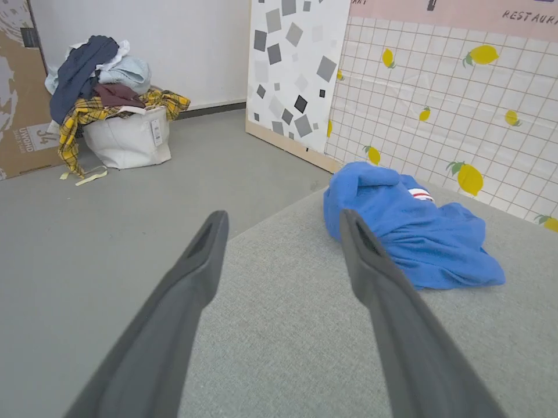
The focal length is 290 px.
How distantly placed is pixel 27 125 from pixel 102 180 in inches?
14.88

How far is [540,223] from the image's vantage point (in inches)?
32.89

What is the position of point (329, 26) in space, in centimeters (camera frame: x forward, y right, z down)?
(106.3, 19.4, -70.9)

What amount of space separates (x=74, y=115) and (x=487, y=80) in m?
1.409

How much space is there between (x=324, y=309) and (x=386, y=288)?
22.8 centimetres

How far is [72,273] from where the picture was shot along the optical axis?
31.49 inches

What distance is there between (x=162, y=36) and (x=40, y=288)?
139.1cm

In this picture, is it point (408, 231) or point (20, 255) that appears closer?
point (408, 231)

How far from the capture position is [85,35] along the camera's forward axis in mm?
1254

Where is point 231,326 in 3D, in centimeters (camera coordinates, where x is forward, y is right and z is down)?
(27.7, -4.7, 11.4)

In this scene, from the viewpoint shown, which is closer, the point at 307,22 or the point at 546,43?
the point at 546,43

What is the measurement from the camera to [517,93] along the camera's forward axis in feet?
2.508

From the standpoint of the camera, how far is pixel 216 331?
0.274 m

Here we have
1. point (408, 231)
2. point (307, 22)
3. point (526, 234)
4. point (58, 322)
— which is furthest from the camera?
point (307, 22)

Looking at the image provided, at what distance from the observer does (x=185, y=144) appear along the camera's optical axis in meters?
1.553

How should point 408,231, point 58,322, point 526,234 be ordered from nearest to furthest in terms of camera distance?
point 408,231
point 526,234
point 58,322

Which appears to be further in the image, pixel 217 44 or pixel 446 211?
pixel 217 44

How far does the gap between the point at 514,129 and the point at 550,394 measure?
82.7cm

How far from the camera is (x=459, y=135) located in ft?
2.975

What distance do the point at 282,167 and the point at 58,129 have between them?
40.40 inches

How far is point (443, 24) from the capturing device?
0.817 m

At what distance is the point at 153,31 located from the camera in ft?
4.758

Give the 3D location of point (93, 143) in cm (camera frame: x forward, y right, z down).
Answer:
(121.6, -82.2, -29.4)
